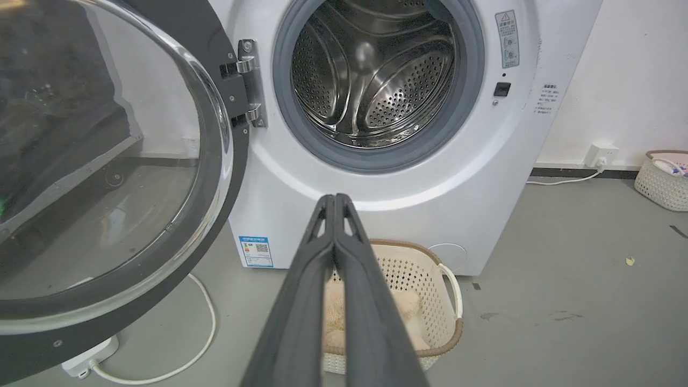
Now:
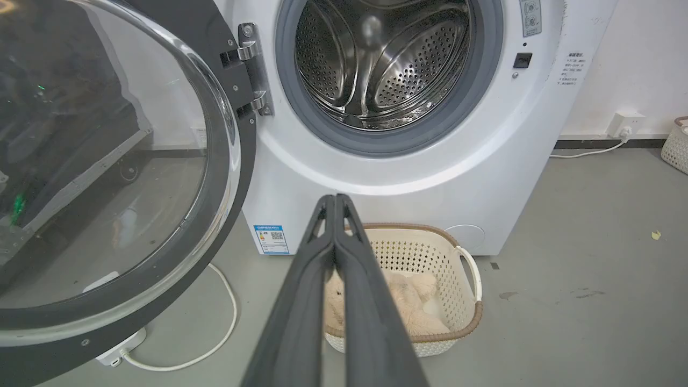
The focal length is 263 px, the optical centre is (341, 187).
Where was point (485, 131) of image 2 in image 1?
[468, 154]
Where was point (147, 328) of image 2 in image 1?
[120, 338]
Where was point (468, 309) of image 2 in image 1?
[449, 327]
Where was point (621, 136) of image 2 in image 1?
[597, 166]
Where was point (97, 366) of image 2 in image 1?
[64, 376]
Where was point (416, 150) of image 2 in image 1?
[402, 168]
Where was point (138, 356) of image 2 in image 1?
[108, 368]
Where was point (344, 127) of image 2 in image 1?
[334, 143]
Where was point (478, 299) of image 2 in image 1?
[459, 316]
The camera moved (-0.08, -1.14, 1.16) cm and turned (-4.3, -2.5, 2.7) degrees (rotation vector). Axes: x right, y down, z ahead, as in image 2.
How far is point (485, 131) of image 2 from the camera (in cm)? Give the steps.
In image 1: (468, 154)
Lens distortion: small
With the camera's turn undone = (468, 154) rotated by (4.3, 2.5, -2.7) degrees = (482, 126)
Parallax in y = 126 - 131 = -5 px, too small to triangulate
Depth: about 45.8 cm
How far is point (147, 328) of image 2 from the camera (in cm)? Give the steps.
In image 1: (120, 338)
Lens distortion: too large to triangulate
Depth: about 58.7 cm
